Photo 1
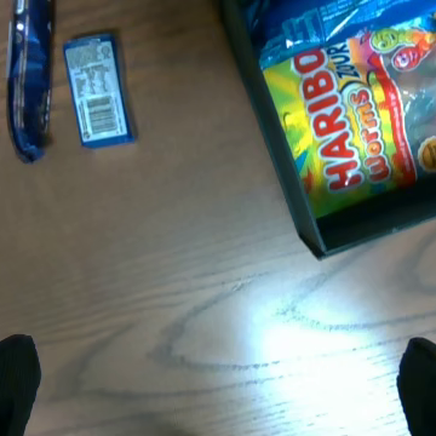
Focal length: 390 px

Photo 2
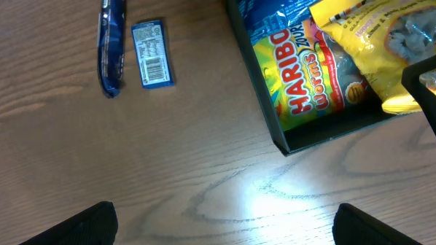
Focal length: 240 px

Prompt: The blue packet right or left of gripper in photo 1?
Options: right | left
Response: left

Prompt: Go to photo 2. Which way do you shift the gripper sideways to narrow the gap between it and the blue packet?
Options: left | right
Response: left

